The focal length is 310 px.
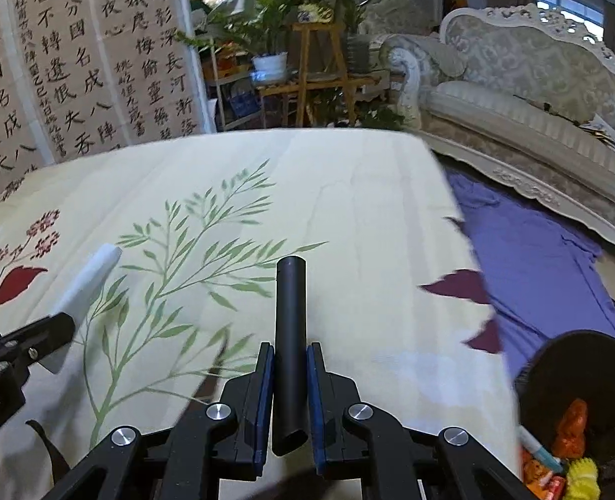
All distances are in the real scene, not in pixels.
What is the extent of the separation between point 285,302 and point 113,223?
0.22 meters

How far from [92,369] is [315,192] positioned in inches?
8.43

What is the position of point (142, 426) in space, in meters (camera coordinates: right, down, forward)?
(-0.082, 0.086, 0.119)

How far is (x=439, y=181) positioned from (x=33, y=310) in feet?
1.23

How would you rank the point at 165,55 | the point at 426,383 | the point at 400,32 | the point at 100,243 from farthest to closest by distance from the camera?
1. the point at 400,32
2. the point at 165,55
3. the point at 100,243
4. the point at 426,383

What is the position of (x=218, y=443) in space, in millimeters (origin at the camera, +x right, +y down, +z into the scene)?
(-22, 49, 65)

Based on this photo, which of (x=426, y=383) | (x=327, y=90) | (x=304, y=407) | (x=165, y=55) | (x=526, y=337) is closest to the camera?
(x=304, y=407)

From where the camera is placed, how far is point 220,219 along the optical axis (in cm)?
24.2

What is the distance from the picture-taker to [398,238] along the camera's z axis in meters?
0.21

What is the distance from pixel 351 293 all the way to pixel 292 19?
1.39 m

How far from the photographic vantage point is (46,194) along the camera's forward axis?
341 mm

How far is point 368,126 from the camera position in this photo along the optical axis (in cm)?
145.3

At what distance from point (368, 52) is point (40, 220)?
1.42m

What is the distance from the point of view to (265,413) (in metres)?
0.08

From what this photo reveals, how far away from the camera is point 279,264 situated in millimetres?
152

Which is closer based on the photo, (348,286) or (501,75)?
(348,286)

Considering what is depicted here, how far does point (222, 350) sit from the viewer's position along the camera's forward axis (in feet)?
0.50

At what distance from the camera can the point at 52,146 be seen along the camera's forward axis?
715 millimetres

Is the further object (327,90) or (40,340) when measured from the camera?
(327,90)

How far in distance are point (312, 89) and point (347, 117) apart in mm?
243

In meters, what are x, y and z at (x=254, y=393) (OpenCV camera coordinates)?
(-0.016, 0.044, 0.086)

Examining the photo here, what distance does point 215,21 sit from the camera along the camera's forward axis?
1030 millimetres

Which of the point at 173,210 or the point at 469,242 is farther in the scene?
the point at 173,210
